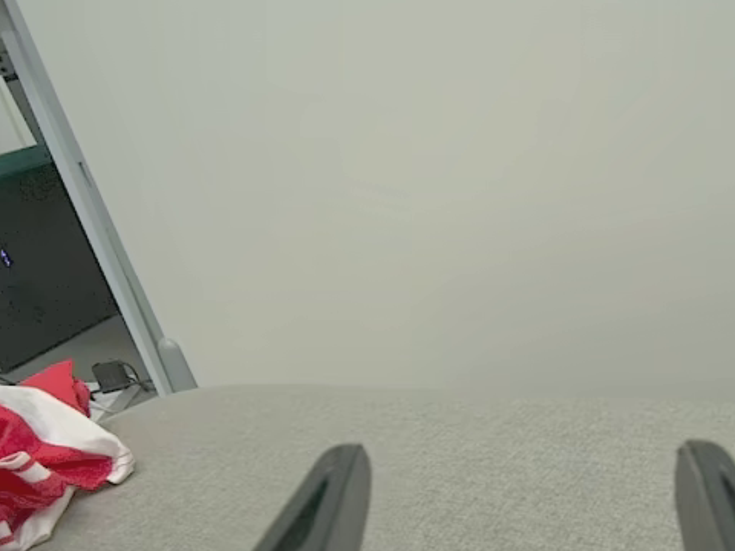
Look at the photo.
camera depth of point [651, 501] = 29.0 centimetres.
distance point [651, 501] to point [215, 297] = 84.2 centimetres.
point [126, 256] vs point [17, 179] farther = Point [17, 179].
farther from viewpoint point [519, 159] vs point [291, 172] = Point [291, 172].
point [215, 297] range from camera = 106.9 centimetres.
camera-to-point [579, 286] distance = 72.8 centimetres.
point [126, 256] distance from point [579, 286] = 68.5 centimetres.
